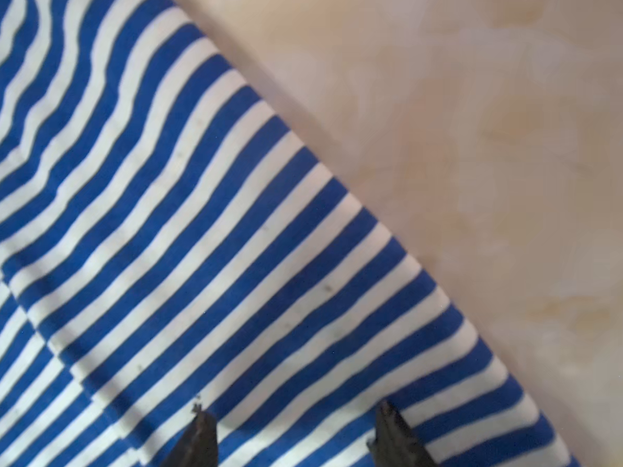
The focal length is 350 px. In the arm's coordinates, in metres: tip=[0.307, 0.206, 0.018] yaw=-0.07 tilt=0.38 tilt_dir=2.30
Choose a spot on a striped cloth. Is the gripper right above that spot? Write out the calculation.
Striped cloth: pixel (90, 253)
Where the gripper would land: (302, 429)
Error right in the image ≈ -0.063 m
Error up in the image ≈ 0.043 m
Image right, in the arm's axes = (cos(yaw), sin(yaw)) = (cos(-0.07), sin(-0.07)) = (0.998, -0.070)
Image up, in the arm's axes = (-sin(yaw), cos(yaw)) = (0.070, 0.998)
Move = error right * image right + error up * image up = -0.063 * (0.998, -0.070) + 0.043 * (0.070, 0.998) = (-0.060, 0.047) m
Goal = tip + move = (0.307, 0.206) + (-0.060, 0.047) = (0.247, 0.253) m
Distance to move = sqrt((-0.060)^2 + 0.047^2) = 0.076 m
Lined up (within 0.02 m)? 0.076 >= 0.02, so no
